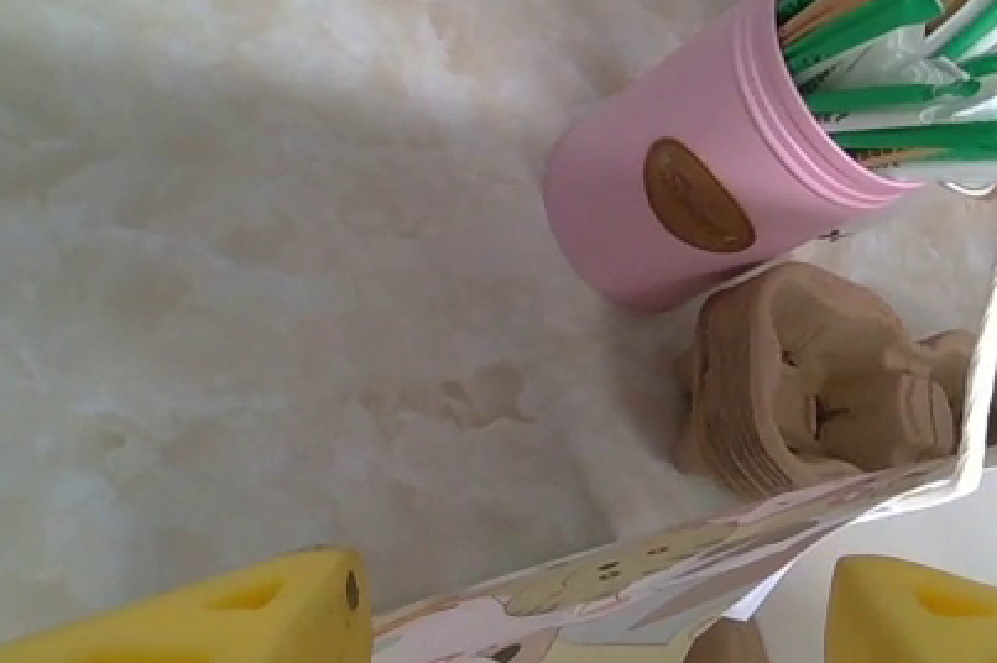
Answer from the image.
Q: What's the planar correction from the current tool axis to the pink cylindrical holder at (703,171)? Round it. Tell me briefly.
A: Move 0.04 m right and 0.07 m down.
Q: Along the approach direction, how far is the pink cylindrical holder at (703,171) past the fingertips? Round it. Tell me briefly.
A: The pink cylindrical holder at (703,171): 0.29 m.
